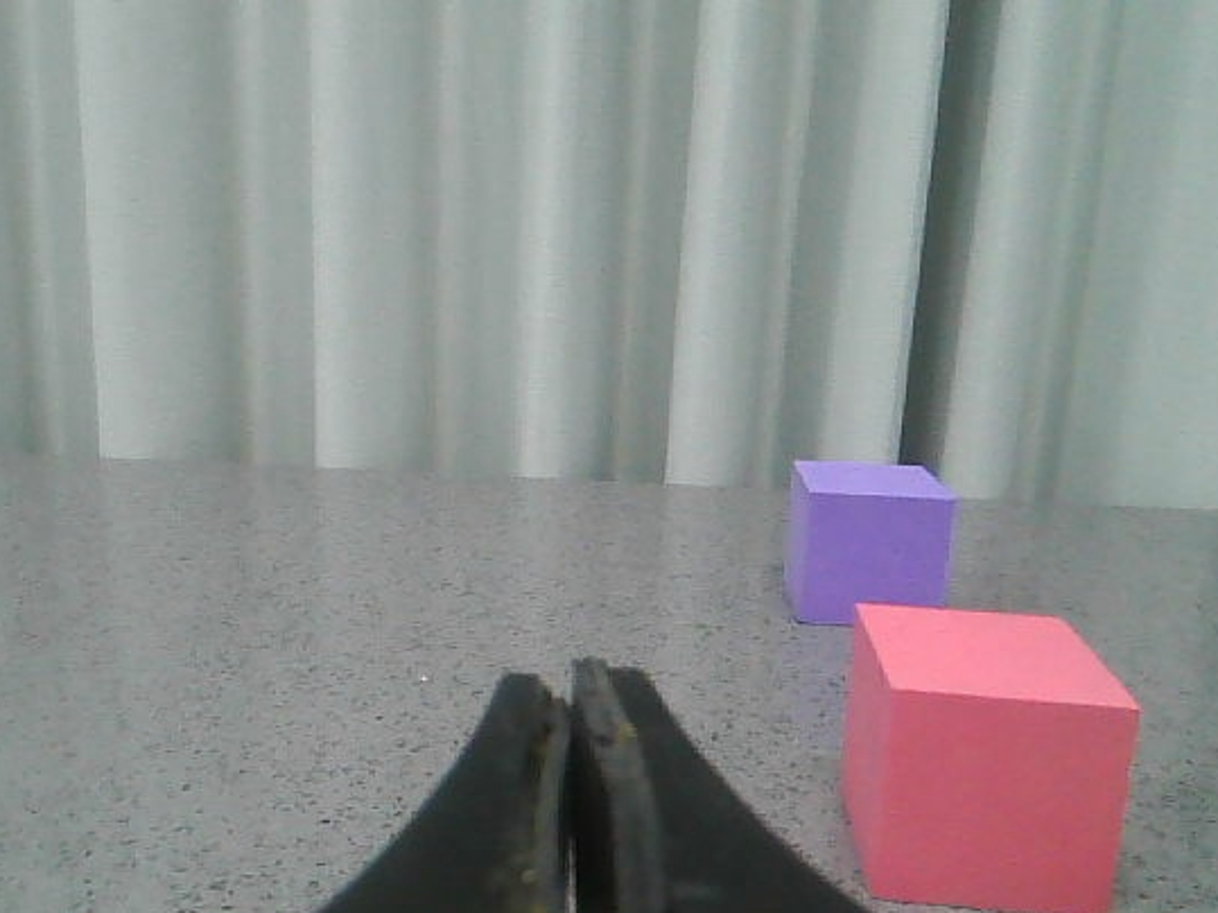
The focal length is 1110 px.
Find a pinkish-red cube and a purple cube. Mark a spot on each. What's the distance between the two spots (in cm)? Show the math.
Pinkish-red cube: at (988, 758), depth: about 28.0 cm
Purple cube: at (871, 541), depth: about 47.4 cm
Gap across the image: about 5.2 cm
Depth gap = 47.4 - 28.0 = 19.4 cm
Distance = sqrt(gap across the image^2 + depth gap^2) = sqrt(5.2^2 + 19.4^2) = 20.1 cm
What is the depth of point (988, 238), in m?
0.670
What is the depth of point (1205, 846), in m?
0.323
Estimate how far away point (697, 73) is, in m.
0.660
